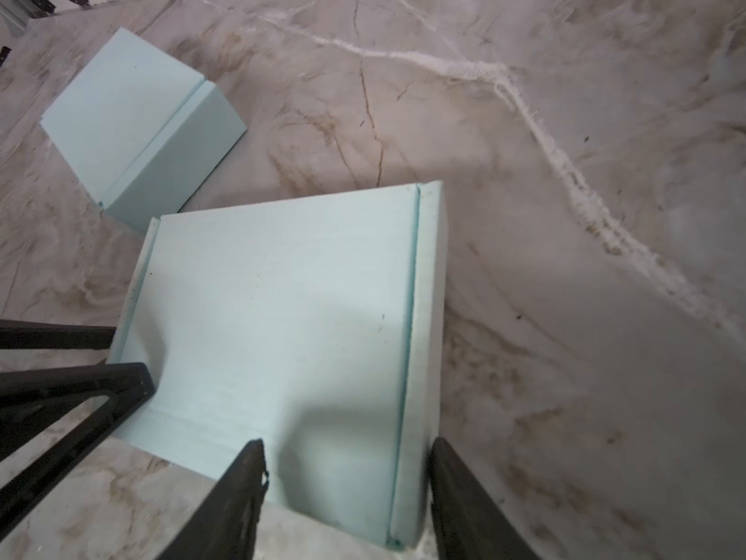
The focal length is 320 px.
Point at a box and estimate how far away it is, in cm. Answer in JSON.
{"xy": [143, 127], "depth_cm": 20.4}
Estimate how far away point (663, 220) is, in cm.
12.9
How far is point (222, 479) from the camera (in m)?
0.08
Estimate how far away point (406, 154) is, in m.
0.18
